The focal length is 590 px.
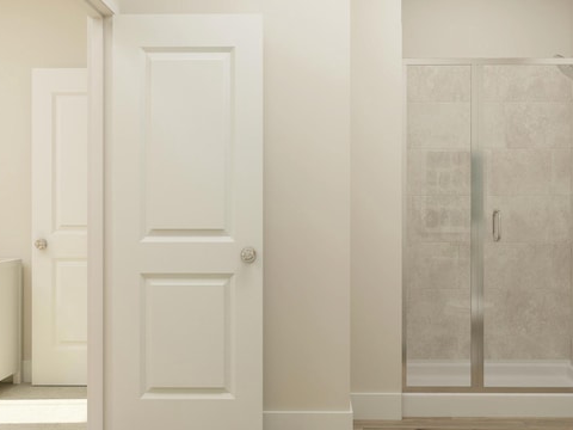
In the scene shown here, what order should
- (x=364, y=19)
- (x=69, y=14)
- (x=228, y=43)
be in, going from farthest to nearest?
(x=69, y=14)
(x=364, y=19)
(x=228, y=43)

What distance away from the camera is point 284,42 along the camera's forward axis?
9.16 feet

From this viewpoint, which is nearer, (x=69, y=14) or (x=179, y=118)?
(x=179, y=118)

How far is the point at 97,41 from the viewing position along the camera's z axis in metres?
2.71

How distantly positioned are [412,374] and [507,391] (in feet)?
1.72

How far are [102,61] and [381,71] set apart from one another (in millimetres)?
1433

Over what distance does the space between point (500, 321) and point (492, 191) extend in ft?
2.39

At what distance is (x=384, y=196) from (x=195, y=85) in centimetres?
119

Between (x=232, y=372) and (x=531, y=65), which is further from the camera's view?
(x=531, y=65)

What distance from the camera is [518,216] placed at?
10.7ft

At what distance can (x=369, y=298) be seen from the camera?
3209 mm

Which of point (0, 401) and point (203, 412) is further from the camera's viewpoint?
point (0, 401)

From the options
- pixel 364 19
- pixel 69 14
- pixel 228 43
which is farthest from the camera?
pixel 69 14

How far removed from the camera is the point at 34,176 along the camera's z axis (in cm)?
387

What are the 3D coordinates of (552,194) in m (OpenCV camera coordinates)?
(1.49, -0.12, 3.25)

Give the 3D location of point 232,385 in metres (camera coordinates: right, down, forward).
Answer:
(-0.25, 0.78, 2.70)

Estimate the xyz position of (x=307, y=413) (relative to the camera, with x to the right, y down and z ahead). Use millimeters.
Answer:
(101, 956, 2828)

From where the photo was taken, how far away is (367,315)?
3205 mm

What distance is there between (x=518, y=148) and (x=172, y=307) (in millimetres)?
2054

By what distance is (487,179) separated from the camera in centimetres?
324

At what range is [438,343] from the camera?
3246 mm

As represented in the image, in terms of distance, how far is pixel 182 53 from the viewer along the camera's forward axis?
2.67 m

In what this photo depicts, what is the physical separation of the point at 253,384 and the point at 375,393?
830mm
